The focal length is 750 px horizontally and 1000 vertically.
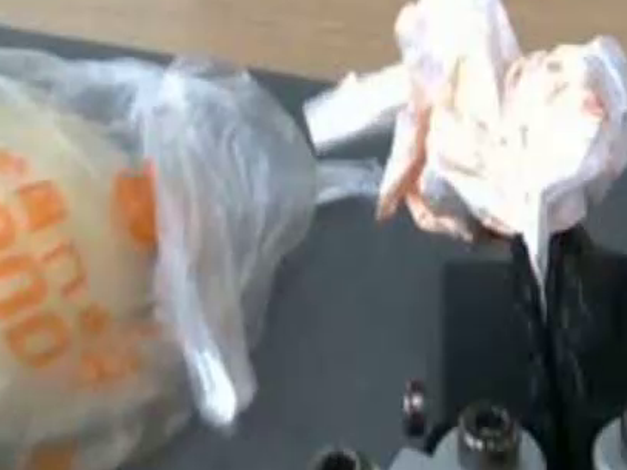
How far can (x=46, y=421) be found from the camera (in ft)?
0.580

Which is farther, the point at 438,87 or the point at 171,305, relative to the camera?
the point at 171,305

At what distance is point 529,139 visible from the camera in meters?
0.130

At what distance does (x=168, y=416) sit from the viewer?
0.602 ft

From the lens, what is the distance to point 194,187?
20.0 centimetres

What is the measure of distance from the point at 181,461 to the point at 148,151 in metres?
0.060

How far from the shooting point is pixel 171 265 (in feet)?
0.621

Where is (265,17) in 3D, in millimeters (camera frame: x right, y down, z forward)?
(-20, -75, 358)

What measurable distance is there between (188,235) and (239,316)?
0.021m

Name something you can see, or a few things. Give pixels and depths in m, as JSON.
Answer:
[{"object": "crumpled tissue", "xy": [507, 111], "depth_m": 0.134}]

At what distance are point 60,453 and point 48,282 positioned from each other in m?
0.029

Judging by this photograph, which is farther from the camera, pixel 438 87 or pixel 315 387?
pixel 315 387

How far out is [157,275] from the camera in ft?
0.627

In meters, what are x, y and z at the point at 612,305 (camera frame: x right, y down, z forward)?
(0.046, 0.008, 0.110)

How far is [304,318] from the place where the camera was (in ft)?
0.731

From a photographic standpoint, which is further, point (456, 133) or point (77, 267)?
point (77, 267)

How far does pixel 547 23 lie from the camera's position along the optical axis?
0.322m

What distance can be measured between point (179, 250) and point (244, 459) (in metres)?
0.043
